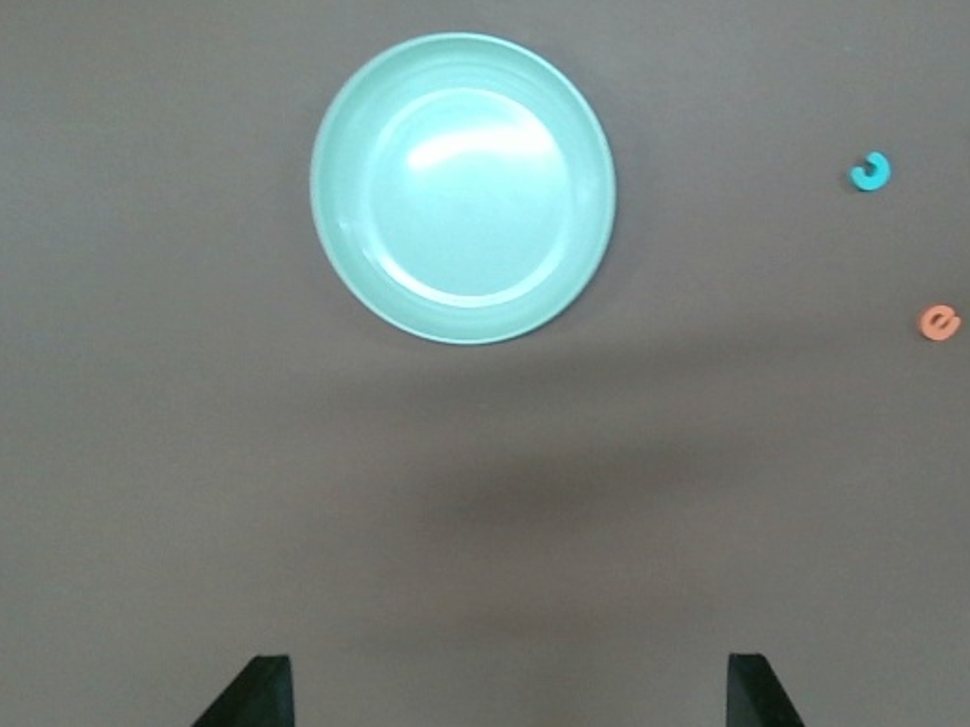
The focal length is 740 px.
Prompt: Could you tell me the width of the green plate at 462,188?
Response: 19.9cm

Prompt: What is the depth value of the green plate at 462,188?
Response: 49.9cm

